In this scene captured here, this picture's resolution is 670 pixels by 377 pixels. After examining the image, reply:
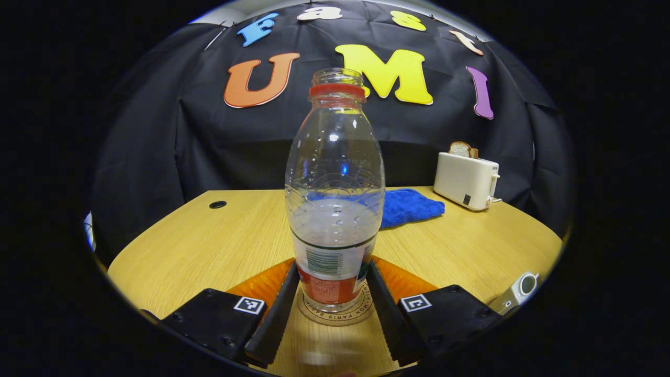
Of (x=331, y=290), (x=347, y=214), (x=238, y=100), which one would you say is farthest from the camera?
(x=238, y=100)

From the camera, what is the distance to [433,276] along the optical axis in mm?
160

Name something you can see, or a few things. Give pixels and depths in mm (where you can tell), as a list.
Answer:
- round coaster [361,314]: 126 mm
- clear water bottle [335,183]

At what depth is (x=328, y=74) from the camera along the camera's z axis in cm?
6.9

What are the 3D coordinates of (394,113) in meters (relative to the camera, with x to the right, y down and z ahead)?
(0.193, -0.288, 0.455)

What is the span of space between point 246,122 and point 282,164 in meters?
0.210

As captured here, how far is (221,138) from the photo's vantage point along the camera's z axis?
45.7cm

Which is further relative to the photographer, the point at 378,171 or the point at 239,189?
the point at 239,189

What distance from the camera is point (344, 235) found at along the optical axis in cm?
8.7

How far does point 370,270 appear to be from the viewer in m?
0.117

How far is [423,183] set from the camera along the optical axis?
548 mm

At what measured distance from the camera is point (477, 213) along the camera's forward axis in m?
0.317

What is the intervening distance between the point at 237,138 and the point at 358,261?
0.558 meters

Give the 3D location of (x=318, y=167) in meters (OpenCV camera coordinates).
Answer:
(-0.008, -0.014, 0.079)

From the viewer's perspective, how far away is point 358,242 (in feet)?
0.300

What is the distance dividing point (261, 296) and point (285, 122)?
20.09 inches

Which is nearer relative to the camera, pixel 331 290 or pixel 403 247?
pixel 331 290
